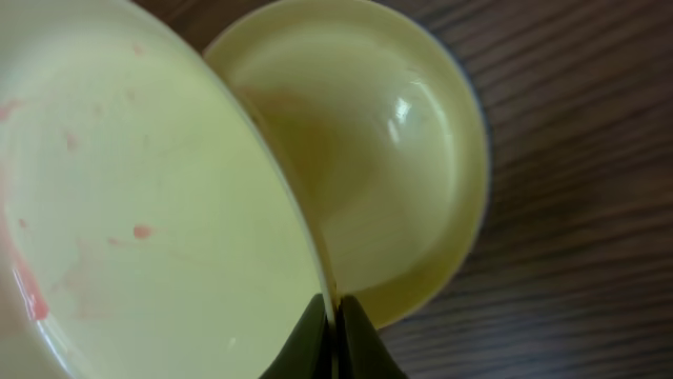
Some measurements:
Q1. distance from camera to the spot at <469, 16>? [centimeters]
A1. 17.4 cm

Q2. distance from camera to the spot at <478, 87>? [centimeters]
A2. 17.6 cm

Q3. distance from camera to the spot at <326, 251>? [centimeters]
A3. 20.5 cm

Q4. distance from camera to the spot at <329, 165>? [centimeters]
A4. 20.0 cm

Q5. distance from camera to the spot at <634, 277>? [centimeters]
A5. 16.2 cm

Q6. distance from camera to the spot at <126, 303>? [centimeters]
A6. 13.3 cm

